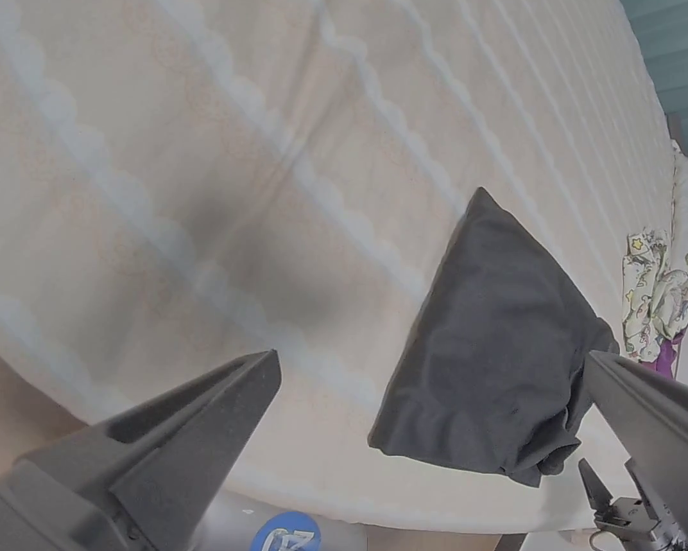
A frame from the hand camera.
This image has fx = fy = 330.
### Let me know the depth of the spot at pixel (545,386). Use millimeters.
303 mm

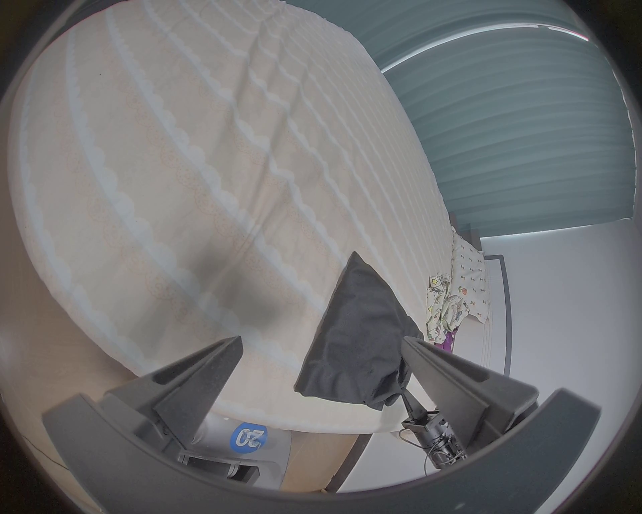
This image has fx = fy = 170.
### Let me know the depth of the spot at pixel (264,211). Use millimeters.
175 mm

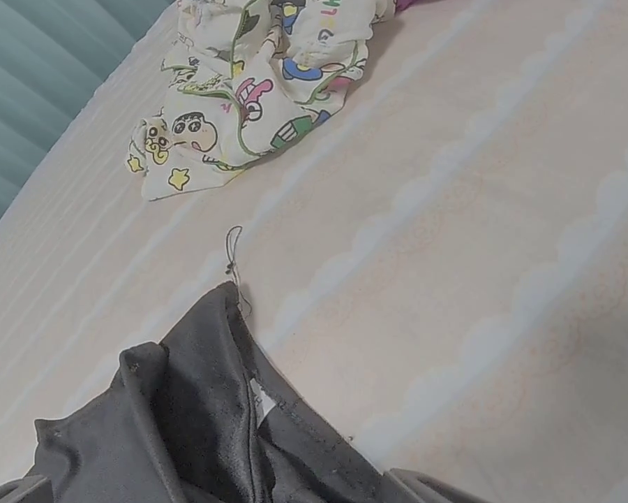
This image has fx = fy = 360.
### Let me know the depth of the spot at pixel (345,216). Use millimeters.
205 mm

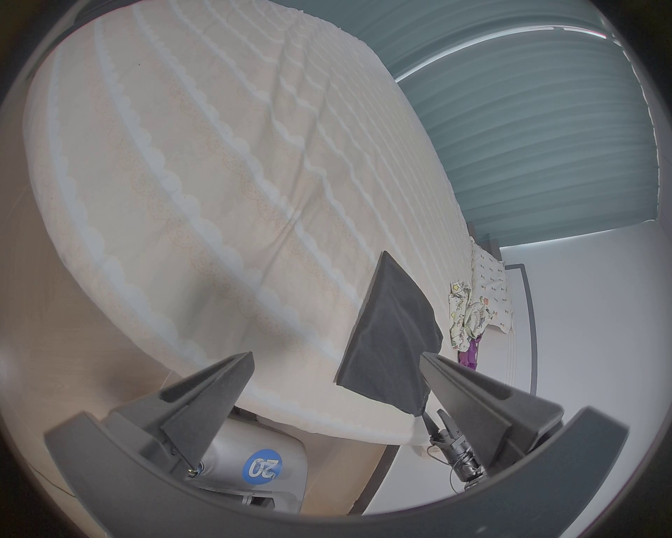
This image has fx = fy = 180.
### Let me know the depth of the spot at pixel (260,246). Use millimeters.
158 mm

